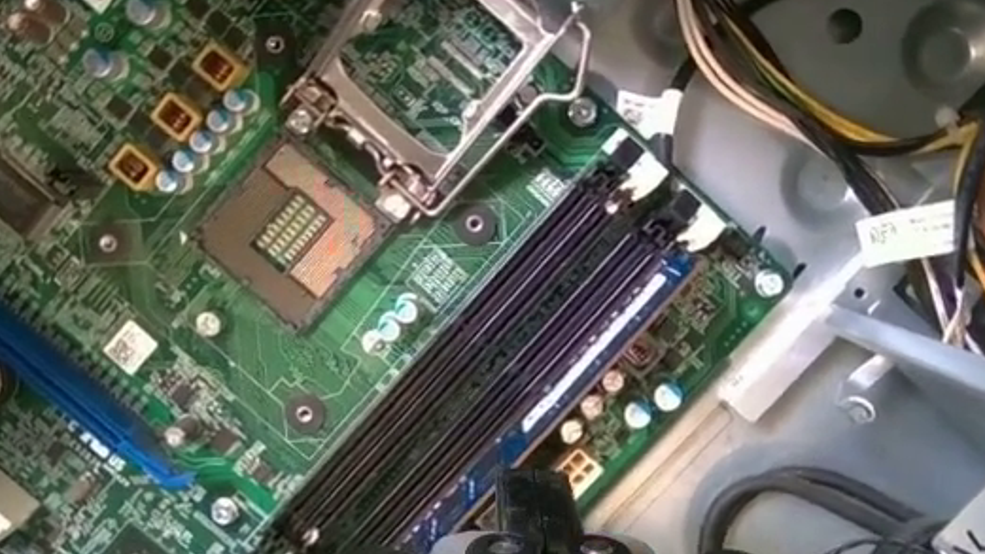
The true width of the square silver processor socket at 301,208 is 0.039 meters.
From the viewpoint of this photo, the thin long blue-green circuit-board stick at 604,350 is 0.186 meters away.
